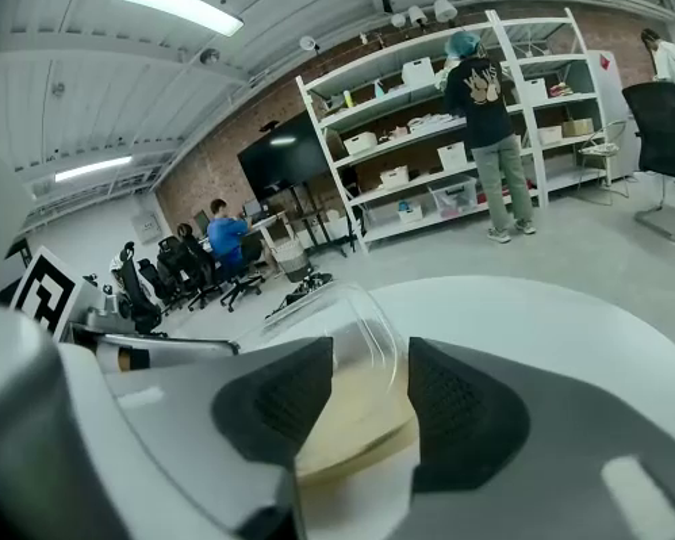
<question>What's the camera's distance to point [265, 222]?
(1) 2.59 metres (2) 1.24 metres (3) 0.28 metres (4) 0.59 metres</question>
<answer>1</answer>
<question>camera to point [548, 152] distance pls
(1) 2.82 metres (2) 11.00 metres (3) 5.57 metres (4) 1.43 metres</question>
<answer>4</answer>
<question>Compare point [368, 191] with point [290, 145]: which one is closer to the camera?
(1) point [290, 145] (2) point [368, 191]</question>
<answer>1</answer>
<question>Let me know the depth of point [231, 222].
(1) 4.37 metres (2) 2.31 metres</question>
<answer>2</answer>
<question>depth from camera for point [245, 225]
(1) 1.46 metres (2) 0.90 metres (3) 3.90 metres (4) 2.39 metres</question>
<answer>4</answer>
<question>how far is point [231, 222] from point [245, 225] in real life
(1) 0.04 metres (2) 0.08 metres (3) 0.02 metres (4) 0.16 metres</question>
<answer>4</answer>
